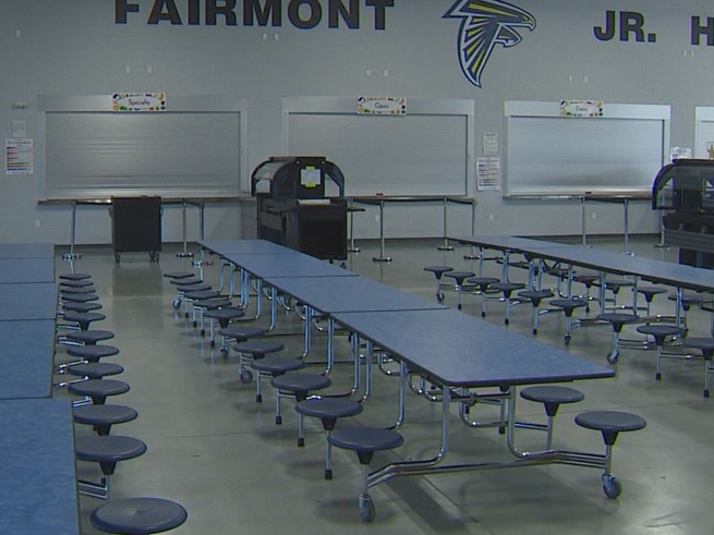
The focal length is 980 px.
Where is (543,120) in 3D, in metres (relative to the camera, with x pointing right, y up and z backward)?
(2.90, 2.30, -15.59)

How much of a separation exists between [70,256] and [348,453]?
895 centimetres

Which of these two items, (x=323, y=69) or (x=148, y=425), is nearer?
(x=148, y=425)

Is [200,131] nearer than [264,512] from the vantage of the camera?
No

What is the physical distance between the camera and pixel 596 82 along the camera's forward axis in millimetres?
15843

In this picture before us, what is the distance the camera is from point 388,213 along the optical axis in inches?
585

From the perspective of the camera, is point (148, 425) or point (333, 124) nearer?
point (148, 425)

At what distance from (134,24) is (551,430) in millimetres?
10905

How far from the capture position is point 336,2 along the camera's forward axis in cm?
1435

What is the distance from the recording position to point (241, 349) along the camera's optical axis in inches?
201

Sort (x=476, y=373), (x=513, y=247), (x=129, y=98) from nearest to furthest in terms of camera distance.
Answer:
1. (x=476, y=373)
2. (x=513, y=247)
3. (x=129, y=98)

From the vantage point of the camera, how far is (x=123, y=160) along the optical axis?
13592mm

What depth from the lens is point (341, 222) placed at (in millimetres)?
10766

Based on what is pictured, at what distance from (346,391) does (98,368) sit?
1555 mm

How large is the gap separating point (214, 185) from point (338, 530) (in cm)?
1097

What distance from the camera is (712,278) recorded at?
6.51m

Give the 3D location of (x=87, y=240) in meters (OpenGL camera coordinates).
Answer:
(-3.83, 0.39, -13.62)

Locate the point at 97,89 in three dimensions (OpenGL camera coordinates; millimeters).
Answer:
(-3634, 2493, -13414)

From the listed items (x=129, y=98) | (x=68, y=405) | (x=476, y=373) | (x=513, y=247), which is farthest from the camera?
(x=129, y=98)

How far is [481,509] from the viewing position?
3.73 metres

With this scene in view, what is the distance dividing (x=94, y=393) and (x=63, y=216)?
9870 mm

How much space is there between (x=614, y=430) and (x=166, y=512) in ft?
6.51

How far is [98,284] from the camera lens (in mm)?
10070
